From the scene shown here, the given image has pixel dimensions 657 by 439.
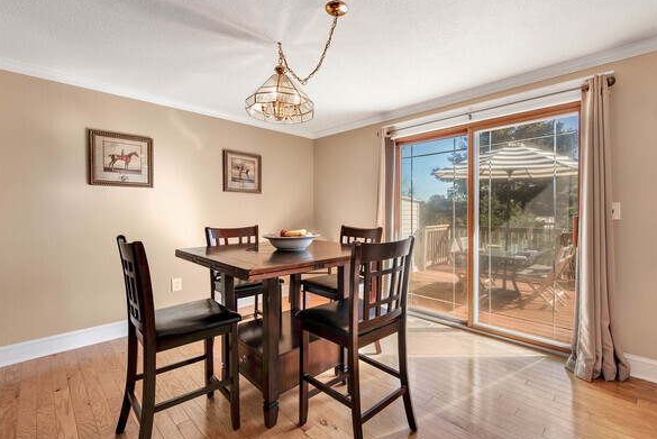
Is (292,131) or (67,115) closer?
(67,115)

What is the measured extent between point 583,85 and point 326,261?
2358 mm

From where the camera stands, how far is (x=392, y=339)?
297 cm

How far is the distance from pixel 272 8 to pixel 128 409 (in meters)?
2.36

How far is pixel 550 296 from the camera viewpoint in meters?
2.72

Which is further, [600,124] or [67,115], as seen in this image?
[67,115]

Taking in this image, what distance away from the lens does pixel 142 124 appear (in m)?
3.22

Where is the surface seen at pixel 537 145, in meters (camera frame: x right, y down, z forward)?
(1.86, -0.66, 2.72)

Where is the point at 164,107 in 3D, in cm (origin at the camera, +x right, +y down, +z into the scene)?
(-171, -118, 336)

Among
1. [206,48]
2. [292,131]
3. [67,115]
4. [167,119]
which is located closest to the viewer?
[206,48]

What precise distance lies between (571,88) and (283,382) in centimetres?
300

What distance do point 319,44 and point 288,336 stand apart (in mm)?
2038

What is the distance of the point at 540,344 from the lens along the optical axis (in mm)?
2701

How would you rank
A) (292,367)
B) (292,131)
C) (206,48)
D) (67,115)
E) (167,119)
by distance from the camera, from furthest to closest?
(292,131) → (167,119) → (67,115) → (206,48) → (292,367)

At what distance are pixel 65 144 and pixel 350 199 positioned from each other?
2.95m

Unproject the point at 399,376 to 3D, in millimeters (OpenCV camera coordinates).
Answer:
(381, 839, 1700)

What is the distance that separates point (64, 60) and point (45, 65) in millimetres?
257

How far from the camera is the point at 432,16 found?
74.1 inches

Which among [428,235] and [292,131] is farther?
[292,131]

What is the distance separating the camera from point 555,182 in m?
2.61

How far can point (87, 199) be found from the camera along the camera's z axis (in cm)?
294

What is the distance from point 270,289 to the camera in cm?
172

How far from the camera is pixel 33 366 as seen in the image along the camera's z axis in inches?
102
